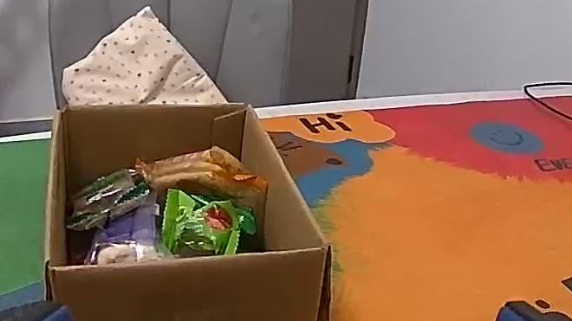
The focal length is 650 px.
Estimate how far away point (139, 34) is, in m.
1.201
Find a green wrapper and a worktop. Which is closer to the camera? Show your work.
Green wrapper: at (202, 225), depth ≈ 42.4 cm
Worktop: at (466, 234), depth ≈ 56.1 cm
Depths: 42.4 < 56.1
Closer to the camera: green wrapper
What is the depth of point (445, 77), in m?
1.915
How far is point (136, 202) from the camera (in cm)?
45.5
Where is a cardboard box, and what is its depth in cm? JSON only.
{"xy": [180, 311], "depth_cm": 34.4}
